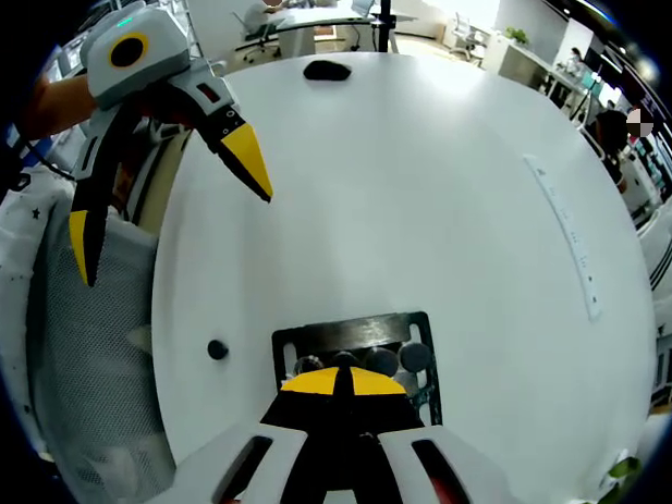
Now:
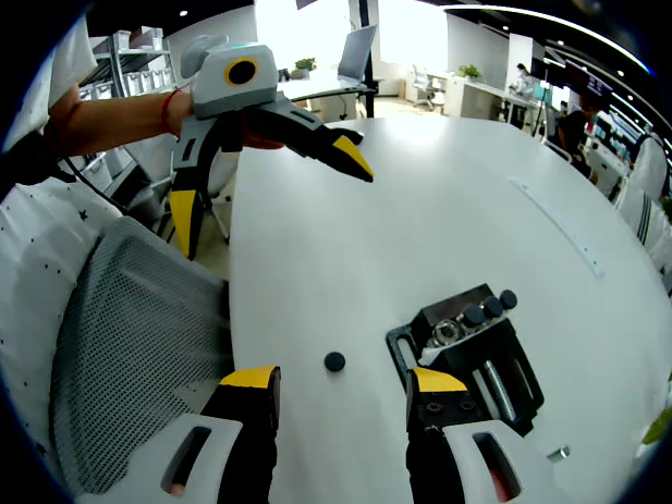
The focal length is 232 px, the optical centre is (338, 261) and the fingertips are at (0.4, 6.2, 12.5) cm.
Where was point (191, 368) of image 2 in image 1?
[130, 319]
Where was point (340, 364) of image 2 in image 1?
[221, 353]
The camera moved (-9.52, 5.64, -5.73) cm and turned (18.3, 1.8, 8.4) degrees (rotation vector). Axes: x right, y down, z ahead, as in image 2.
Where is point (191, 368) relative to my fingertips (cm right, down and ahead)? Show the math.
In image 1: (130, 319)
Lens distortion: too large to triangulate
Depth: about 17.1 cm
Right of the camera: about -14.0 cm
Down from the camera: about 10.3 cm
From the fingertips = (right, down, depth) - fingertips = (-14.0, 10.3, 17.1) - (0.4, 6.2, 12.5) = (-14.4, 4.1, 4.6) cm
If I closed now, would that point be between the fingertips? no
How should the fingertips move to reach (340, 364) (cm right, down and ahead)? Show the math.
In image 1: (221, 353)
Lens distortion: too large to triangulate
Depth: about 18.9 cm
Right of the camera: about 0.2 cm
Down from the camera: about 9.0 cm
From the fingertips = (right, down, depth) - fingertips = (0.2, 9.0, 18.9) - (0.4, 6.2, 12.5) = (-0.2, 2.8, 6.4) cm
If I closed now, would that point be between the fingertips? no
